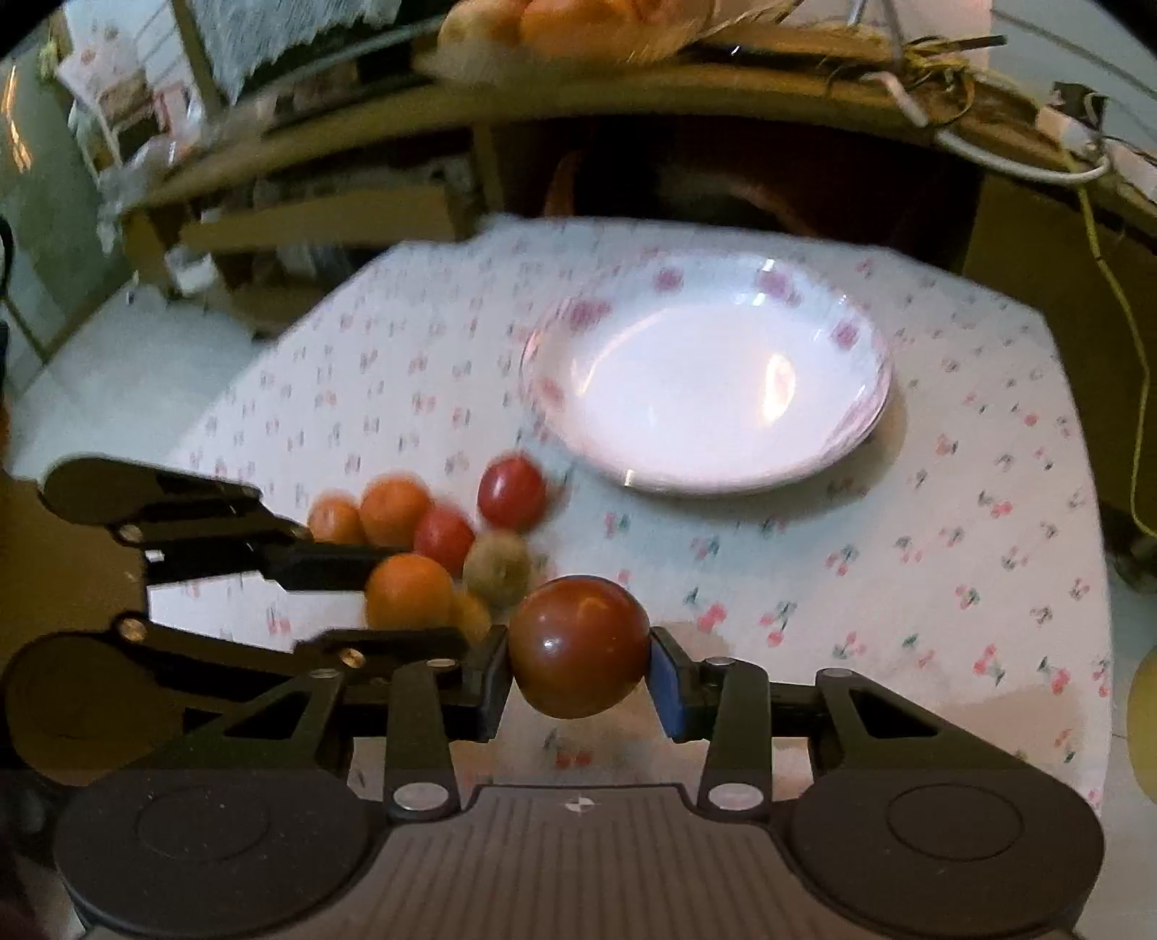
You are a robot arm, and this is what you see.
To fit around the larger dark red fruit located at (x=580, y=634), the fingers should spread 3.5cm.
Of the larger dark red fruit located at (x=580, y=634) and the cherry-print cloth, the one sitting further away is the cherry-print cloth.
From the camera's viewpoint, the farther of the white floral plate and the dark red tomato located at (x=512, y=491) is the white floral plate.
